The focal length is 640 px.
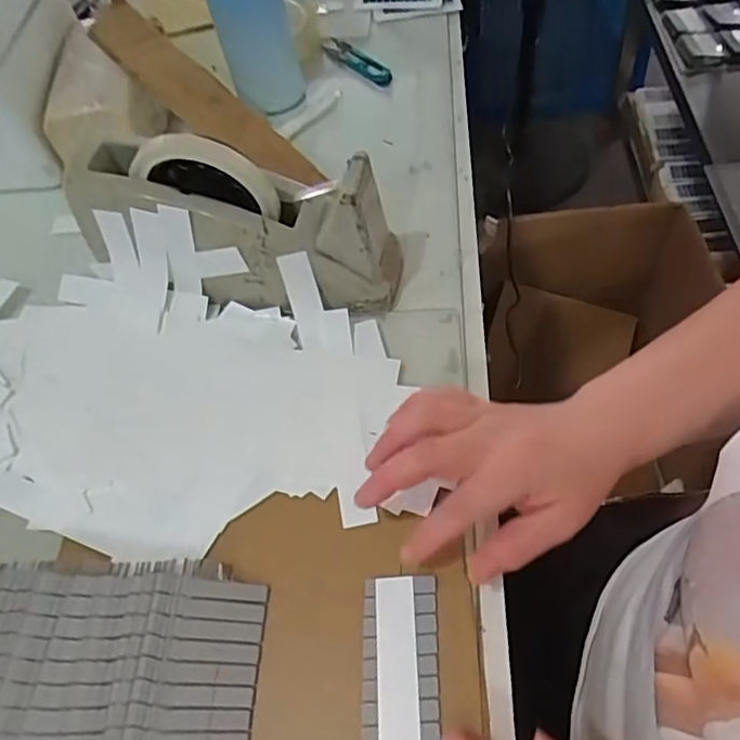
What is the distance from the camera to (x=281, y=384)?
44.4 centimetres

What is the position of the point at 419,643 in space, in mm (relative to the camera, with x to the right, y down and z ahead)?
(27, 147, 336)

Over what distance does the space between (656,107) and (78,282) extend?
55.34 inches

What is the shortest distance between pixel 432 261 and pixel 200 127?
231mm

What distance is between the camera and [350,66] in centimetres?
66.3

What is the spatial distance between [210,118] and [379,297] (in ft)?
0.748

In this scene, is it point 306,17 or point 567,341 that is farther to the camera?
point 567,341

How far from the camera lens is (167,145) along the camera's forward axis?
42.4 cm

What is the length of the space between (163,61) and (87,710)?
19.24 inches

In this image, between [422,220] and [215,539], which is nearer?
[215,539]

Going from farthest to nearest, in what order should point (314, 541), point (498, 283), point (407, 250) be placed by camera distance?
point (498, 283)
point (407, 250)
point (314, 541)

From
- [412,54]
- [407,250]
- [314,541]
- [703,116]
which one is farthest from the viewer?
[703,116]

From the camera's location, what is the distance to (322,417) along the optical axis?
42.3 cm

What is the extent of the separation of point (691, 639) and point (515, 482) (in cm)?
11.2

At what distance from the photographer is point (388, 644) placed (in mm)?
337

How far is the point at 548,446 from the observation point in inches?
13.15

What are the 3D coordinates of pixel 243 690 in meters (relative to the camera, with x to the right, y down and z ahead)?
(-0.065, 0.167, 0.333)

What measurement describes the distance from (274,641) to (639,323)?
2.880ft

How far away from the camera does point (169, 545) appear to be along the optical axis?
15.36 inches

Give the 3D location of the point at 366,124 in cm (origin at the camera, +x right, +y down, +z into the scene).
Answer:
(-0.1, -22.3, 59.7)

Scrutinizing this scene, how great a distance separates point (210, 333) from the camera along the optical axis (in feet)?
1.561

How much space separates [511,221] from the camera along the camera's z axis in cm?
84.8
